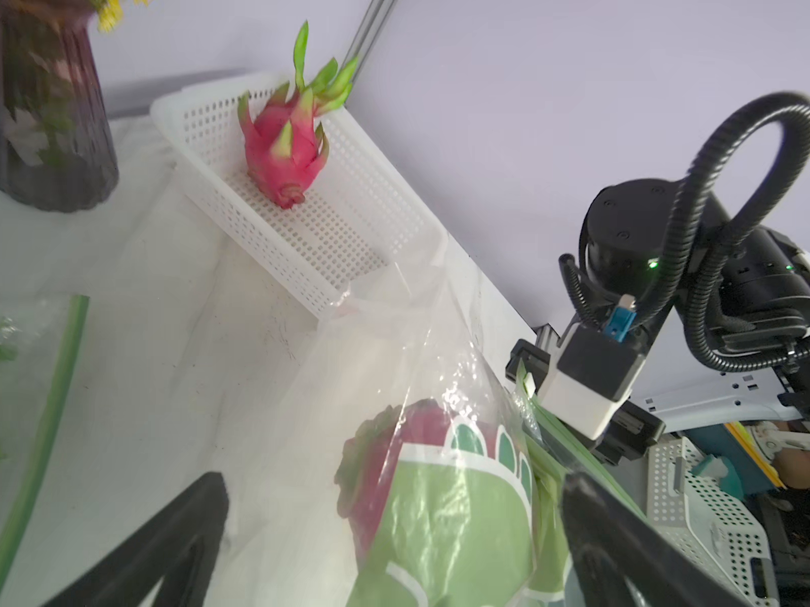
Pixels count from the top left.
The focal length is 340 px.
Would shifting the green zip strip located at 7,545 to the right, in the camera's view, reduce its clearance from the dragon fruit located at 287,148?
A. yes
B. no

A

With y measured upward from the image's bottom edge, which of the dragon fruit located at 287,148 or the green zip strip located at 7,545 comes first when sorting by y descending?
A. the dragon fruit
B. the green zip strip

A

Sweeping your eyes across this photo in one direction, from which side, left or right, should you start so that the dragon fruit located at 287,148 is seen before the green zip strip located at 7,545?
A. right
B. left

A

